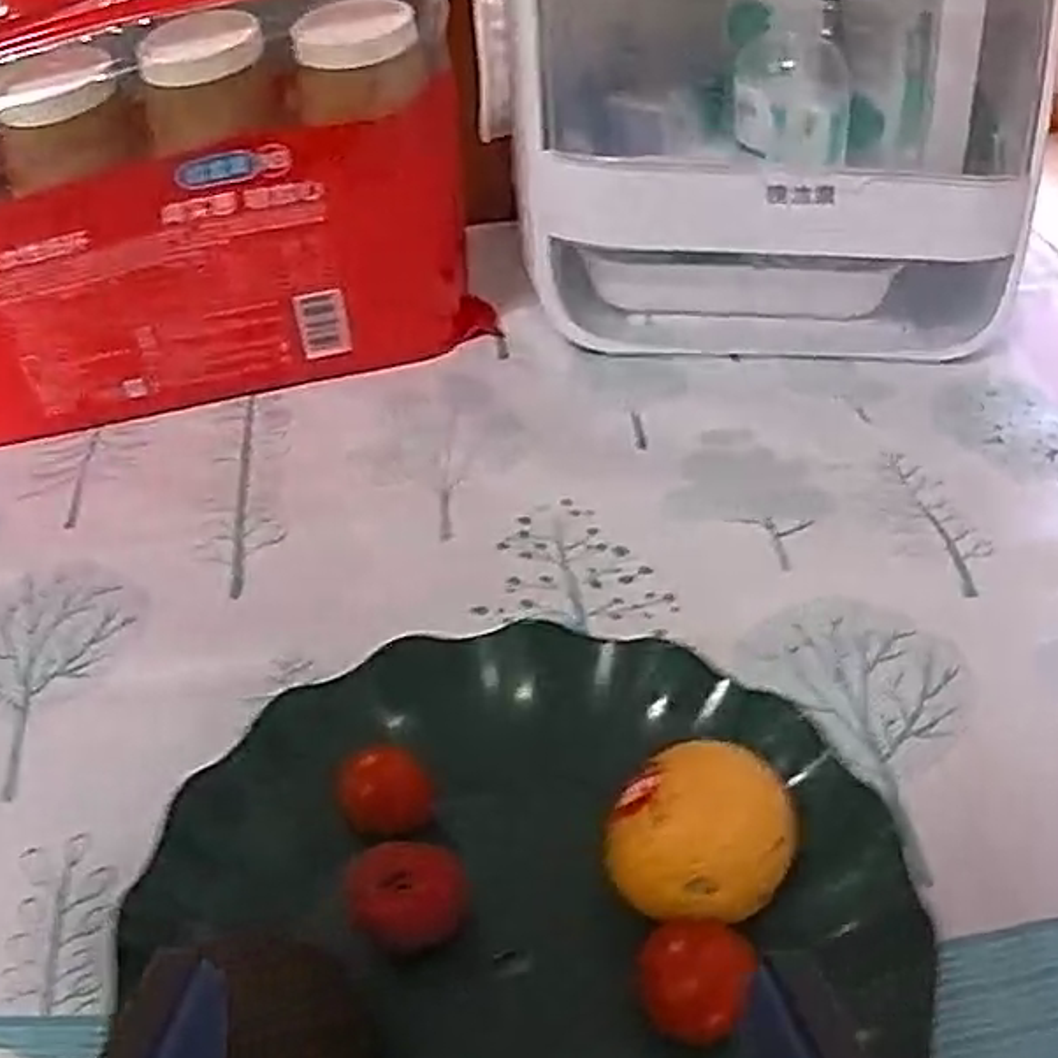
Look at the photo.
Operator: To slide the red fruit near column 403, row 890 horizontally in the image until it touches the red printed package near column 188, row 190, which way does the red fruit near column 403, row 890 move, left or right? Return JSON.
Robot: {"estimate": "left"}
Operator: When passing the red fruit near column 403, row 890 over to the red printed package near column 188, row 190, does the object travel rightward in the photo? Return JSON.
Robot: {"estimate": "no"}
Operator: If each were laid down on its own shelf, which would need the shorter shelf, the red fruit near column 403, row 890 or the red printed package near column 188, row 190? Return JSON.
Robot: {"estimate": "the red fruit"}
Operator: Which should you avoid if you want the smaller object, the red fruit near column 403, row 890 or the red printed package near column 188, row 190? Return JSON.
Robot: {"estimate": "the red printed package"}
Operator: Counting pixel rows from the top of the image, which of the red fruit near column 403, row 890 or the red printed package near column 188, row 190 has the lower row index? Return JSON.
Robot: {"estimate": "the red printed package"}
